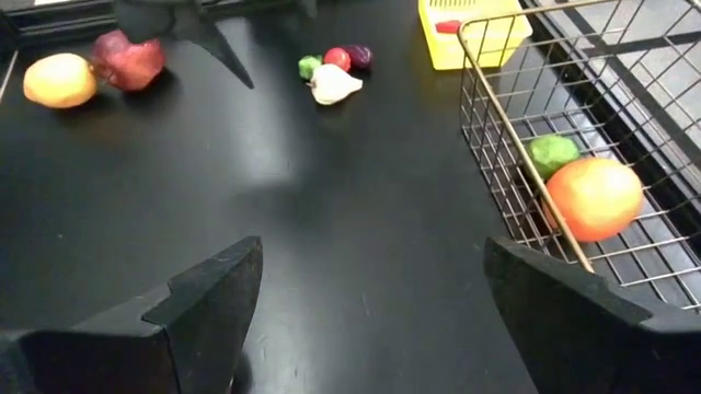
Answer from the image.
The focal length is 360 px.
Operator: How far is the green lime at 553,151 from the end effector fingertips, in cm? Number only.
Robot: 29.8
